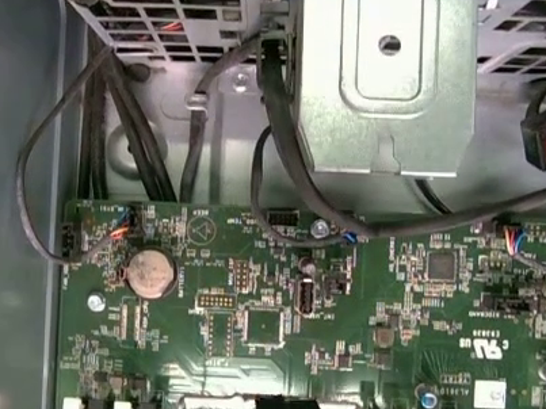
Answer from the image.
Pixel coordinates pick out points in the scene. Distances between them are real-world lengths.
distance between the point at (378, 283) and the point at (16, 396) ... 15.0 cm.
camera depth of the green circuit board at (374, 317) ... 23.0 cm.
closer to viewer the point at (539, 119) vs the point at (371, 8) ... The point at (371, 8).
